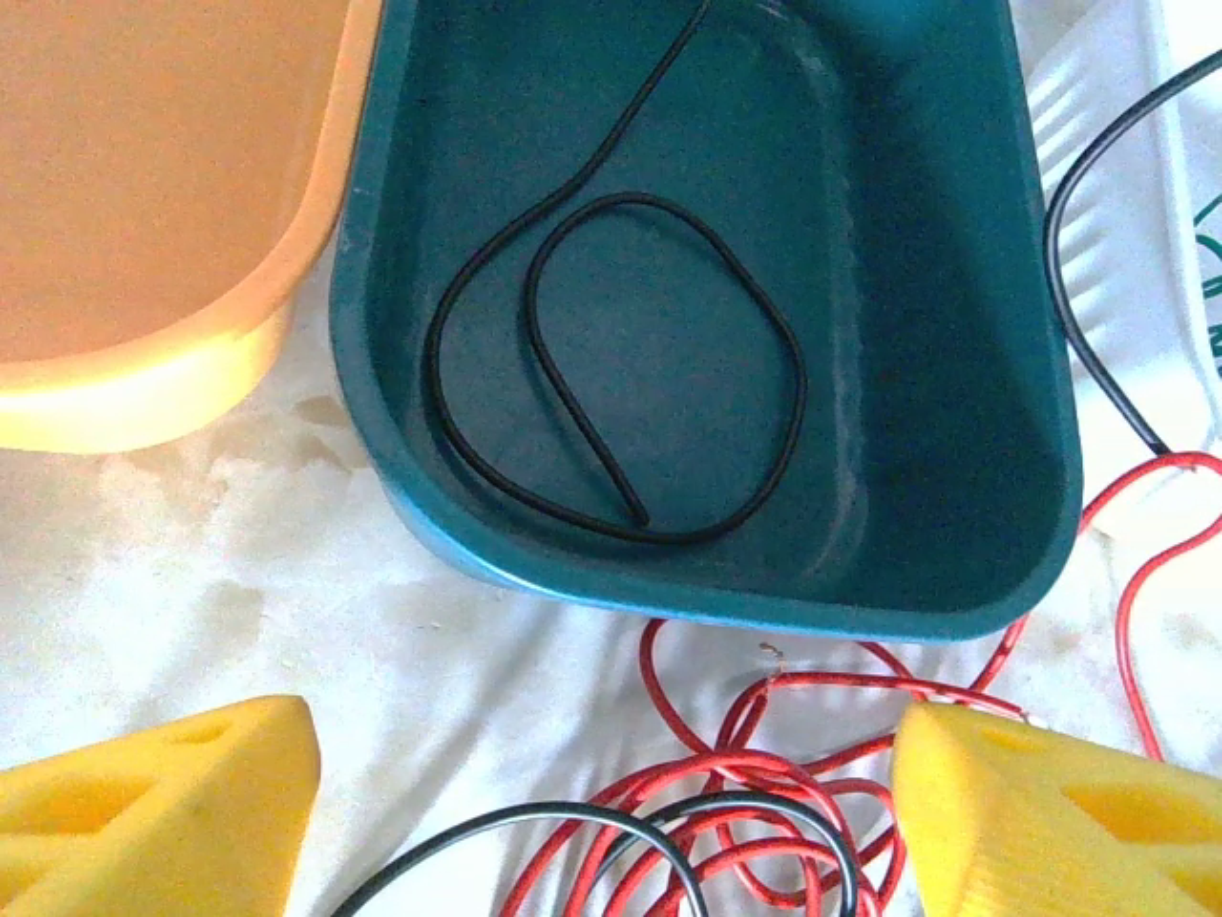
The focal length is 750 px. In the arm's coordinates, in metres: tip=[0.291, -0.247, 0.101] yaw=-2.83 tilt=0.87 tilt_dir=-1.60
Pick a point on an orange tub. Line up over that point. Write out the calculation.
Orange tub: at (176, 134)
Going straight down, the gripper lands at: (459, 737)
Error right in the picture ~ -0.082 m
Error up in the picture ~ 0.140 m
Picture right, in the arm's axes = (cos(yaw), sin(yaw)) = (cos(-2.83), sin(-2.83)) = (-0.952, -0.307)
Picture up, in the arm's axes = (-sin(yaw), cos(yaw)) = (0.307, -0.952)
Move = error right * picture right + error up * picture up = -0.082 * (-0.952, -0.307) + 0.140 * (0.307, -0.952) = (0.121, -0.108) m
New position = tip + move = (0.291, -0.247) + (0.121, -0.108) = (0.412, -0.355) m
Length of the move = sqrt(0.121**2 + (-0.108)**2) = 0.162 m
Already lined up (within 0.02 m)? 0.162 >= 0.02, so no
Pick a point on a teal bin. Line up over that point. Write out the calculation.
Teal bin: at (846, 138)
Going straight down, the gripper lands at: (459, 737)
Error right in the picture ~ 0.118 m
Error up in the picture ~ 0.198 m
Picture right, in the arm's axes = (cos(yaw), sin(yaw)) = (cos(-2.83), sin(-2.83)) = (-0.952, -0.307)
Picture up, in the arm's axes = (-sin(yaw), cos(yaw)) = (0.307, -0.952)
Move = error right * picture right + error up * picture up = 0.118 * (-0.952, -0.307) + 0.198 * (0.307, -0.952) = (-0.052, -0.225) m
New position = tip + move = (0.291, -0.247) + (-0.052, -0.225) = (0.239, -0.472) m
Length of the move = sqrt((-0.052)**2 + (-0.225)**2) = 0.231 m
Already lined up (within 0.02 m)? 0.231 >= 0.02, so no
